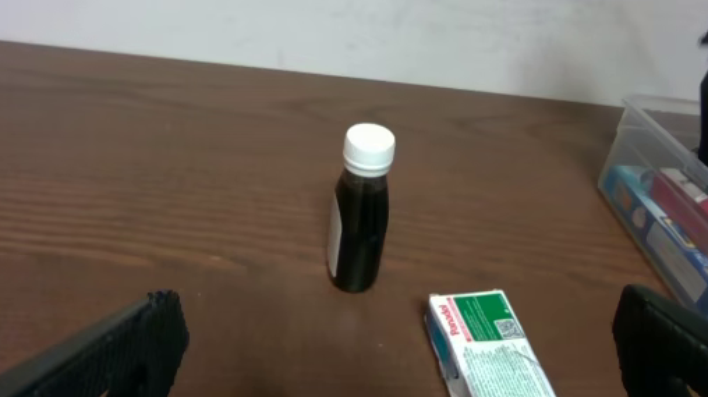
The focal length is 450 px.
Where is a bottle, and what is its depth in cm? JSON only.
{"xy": [360, 209], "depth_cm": 27.6}
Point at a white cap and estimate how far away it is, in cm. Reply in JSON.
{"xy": [368, 149], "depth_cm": 25.9}
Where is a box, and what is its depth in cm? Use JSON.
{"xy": [489, 365], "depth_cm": 24.2}
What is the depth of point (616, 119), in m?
0.63
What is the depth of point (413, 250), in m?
0.35
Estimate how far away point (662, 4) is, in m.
0.59
